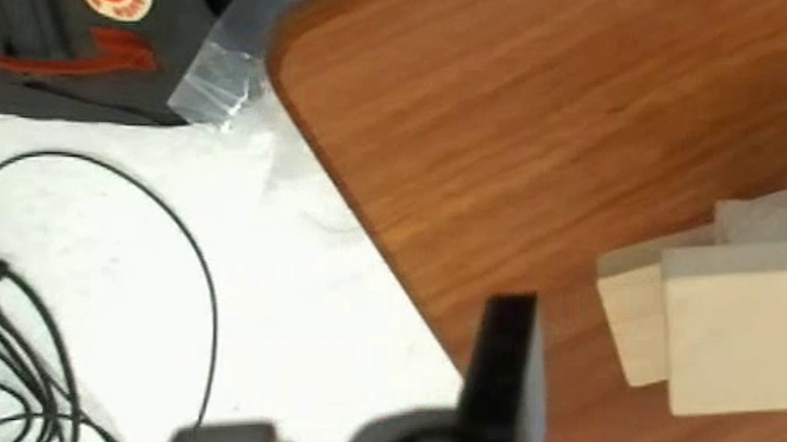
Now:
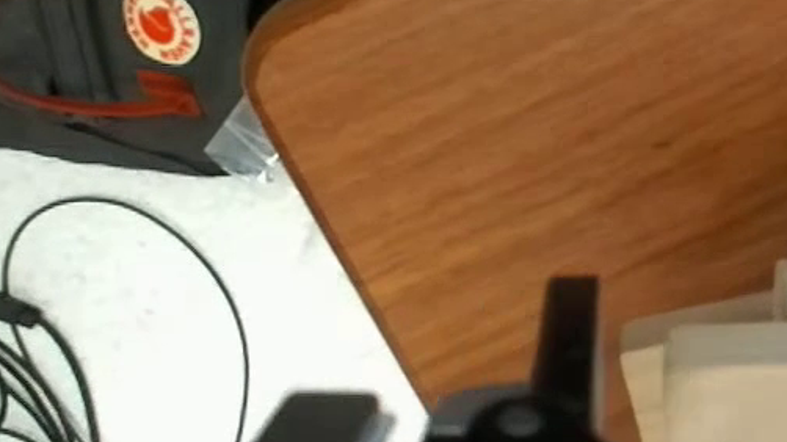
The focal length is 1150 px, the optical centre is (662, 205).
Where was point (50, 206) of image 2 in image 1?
[9, 161]
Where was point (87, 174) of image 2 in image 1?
[43, 129]
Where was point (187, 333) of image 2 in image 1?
[154, 277]
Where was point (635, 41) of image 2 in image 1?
[592, 27]
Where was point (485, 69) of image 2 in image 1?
[469, 55]
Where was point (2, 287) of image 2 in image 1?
out of view
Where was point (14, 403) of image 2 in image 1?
out of view
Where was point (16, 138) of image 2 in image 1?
out of view
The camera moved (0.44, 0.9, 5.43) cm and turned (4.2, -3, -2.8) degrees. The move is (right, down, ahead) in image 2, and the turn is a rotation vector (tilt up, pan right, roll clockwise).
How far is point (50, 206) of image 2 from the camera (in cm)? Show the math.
In image 1: (9, 161)
Lens distortion: small
Corrected for the turn = (9, 161) rotated by (-4.2, 3, 2.8) degrees = (88, 216)
Disparity in x = 88 - 50 = 38 px
Pixels from centre = 88 - 662 = -574 px
Depth = (focal length · move right - pixels from centre · move ahead) / disparity = (1150 · 0.44 - (-574) · 5.43) / 38 = (506 - (-3116.82)) / 38 = 3622.82 / 38 = 95.3 cm
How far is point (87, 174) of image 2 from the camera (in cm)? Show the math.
In image 1: (43, 129)
Lens distortion: small
Corrected for the turn = (43, 129) rotated by (-4.2, 3, 2.8) degrees = (123, 186)
Disparity in x = 123 - 87 = 36 px
Pixels from centre = 123 - 662 = -539 px
Depth = (focal length · move right - pixels from centre · move ahead) / disparity = (1150 · 0.44 - (-539) · 5.43) / 36 = (506 - (-2926.77)) / 36 = 3432.77 / 36 = 95.4 cm
